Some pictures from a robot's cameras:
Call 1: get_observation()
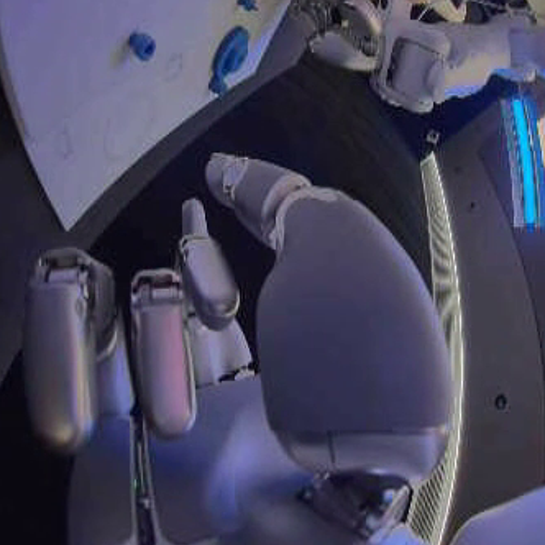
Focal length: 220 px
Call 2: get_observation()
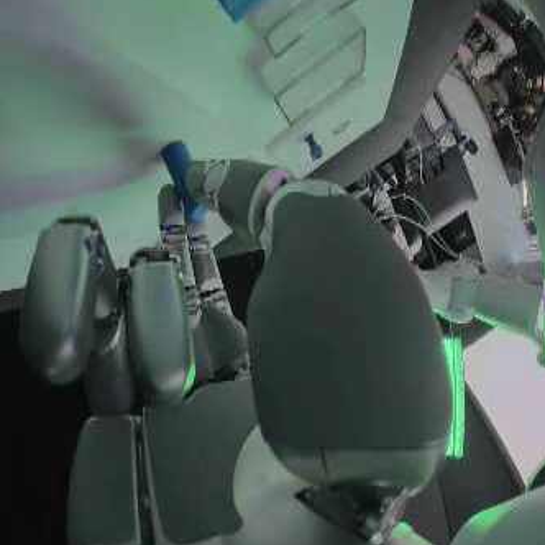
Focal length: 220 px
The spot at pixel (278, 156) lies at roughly 22 centimetres from the camera.
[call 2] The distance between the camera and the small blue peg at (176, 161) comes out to 11 centimetres.
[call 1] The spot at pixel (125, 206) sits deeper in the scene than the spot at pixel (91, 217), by 6 centimetres.
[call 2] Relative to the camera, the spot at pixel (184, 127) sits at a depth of 12 centimetres.
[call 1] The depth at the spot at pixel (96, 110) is 11 centimetres.
